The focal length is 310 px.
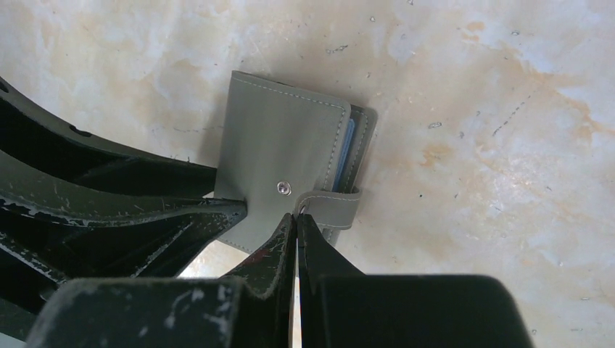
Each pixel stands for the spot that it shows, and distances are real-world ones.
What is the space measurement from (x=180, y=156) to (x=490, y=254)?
0.195 metres

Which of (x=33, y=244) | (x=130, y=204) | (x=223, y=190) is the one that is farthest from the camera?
(x=223, y=190)

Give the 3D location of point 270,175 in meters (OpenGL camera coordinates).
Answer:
(-0.020, 0.000, -0.173)

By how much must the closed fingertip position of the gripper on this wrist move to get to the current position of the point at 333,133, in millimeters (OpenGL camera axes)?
(17, 41, -4)

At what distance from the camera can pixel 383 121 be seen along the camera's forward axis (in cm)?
16.1

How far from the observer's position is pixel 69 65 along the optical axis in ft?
0.750

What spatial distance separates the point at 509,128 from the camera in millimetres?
142

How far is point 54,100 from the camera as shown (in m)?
0.244

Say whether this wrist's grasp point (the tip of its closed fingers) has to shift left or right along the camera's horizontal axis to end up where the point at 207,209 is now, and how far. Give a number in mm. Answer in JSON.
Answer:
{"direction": "left", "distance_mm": 46}

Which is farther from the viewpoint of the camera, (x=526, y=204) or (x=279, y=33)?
(x=279, y=33)

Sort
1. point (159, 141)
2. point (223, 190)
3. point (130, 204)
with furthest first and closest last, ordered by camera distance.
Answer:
1. point (159, 141)
2. point (223, 190)
3. point (130, 204)

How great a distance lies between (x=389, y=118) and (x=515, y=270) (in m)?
0.099

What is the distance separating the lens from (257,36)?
0.173 metres

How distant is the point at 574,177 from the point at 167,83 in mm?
228

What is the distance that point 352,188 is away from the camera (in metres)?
0.172

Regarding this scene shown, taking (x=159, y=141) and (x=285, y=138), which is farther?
(x=159, y=141)

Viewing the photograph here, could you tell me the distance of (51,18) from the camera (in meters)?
0.224

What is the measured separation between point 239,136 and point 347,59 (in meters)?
0.071

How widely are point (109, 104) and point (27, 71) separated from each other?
0.286 feet

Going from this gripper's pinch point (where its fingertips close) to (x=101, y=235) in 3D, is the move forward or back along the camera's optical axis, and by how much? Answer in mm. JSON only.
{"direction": "back", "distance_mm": 22}

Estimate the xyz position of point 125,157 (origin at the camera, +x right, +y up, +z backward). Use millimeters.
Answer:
(-88, 9, -151)

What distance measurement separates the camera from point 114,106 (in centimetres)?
22.3

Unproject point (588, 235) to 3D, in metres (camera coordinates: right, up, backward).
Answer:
(0.128, -0.027, -0.141)

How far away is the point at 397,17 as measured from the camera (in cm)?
14.7

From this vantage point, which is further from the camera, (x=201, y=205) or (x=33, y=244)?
(x=201, y=205)

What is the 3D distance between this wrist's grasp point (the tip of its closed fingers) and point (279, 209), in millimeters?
30

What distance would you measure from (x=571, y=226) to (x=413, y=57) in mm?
107
